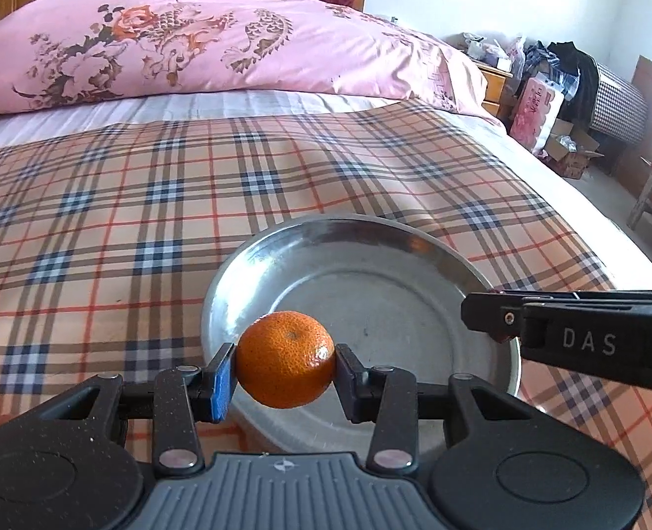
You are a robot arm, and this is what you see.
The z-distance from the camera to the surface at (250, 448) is 17.9 centimeters.
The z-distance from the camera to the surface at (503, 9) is 178.0 centimeters.
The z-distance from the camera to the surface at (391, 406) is 8.2 centimeters.
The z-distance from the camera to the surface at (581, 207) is 57.2 centimeters.
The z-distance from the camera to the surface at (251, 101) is 61.9 centimeters.
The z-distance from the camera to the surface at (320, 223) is 29.1 centimeters.
